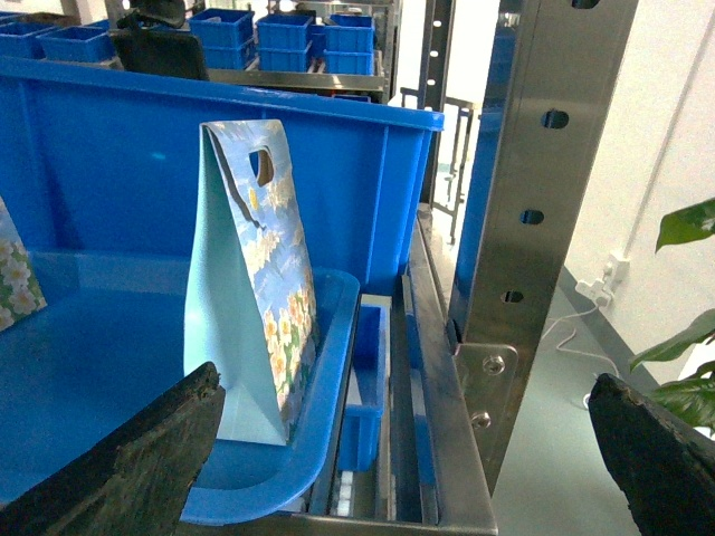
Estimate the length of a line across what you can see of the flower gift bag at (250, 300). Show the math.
Physical size ≈ 16.3 cm
Edges: (250, 121), (250, 441)
Size in pixels = 441 − 121 = 320 px
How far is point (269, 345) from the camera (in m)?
0.210
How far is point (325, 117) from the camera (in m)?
0.360
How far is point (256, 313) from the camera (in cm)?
20.2
